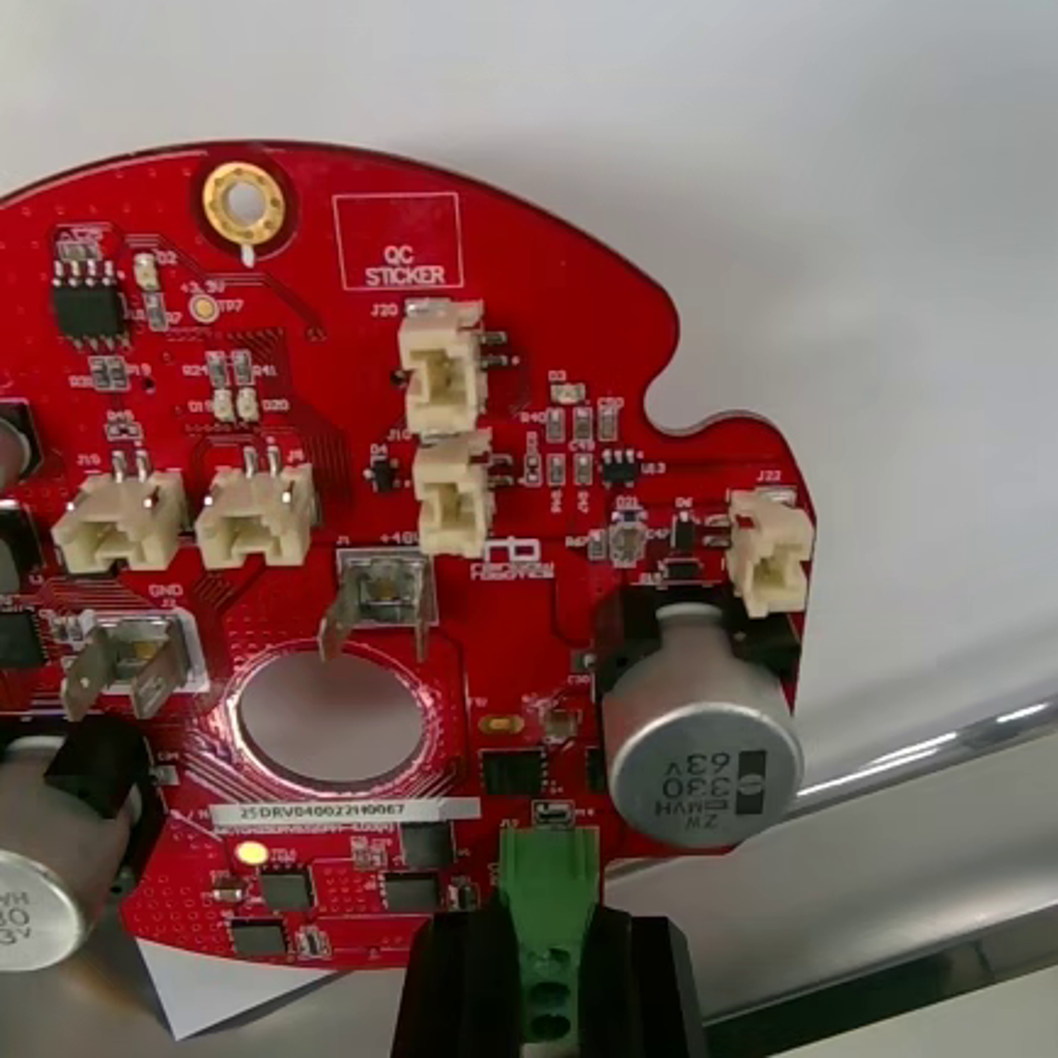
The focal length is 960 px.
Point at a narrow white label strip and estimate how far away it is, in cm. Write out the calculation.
Location: (342, 813)
Endpoints: (210, 819), (478, 812)
Span in the image = √((478 - 210)² + (819 - 812)²) = 268 px
True span ≈ 3.1 cm
Depth = focal length × true span / span in the image = 960 × 3.1 / 268 = 11.1 cm
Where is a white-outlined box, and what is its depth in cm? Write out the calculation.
Location: (401, 242)
Endpoints: (338, 246), (463, 241)
Span in the image = √((463 - 338)² + (246 - 241)²) = 125 px
True span ≈ 1.1 cm
Depth = focal length × true span / span in the image = 960 × 1.1 / 125 = 8.4 cm
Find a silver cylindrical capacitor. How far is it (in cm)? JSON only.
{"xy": [705, 744], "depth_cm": 9.0}
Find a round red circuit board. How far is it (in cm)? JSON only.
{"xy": [366, 547], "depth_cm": 9.8}
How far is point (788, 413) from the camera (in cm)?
11.7
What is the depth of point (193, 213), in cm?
8.3
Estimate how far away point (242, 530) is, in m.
0.092
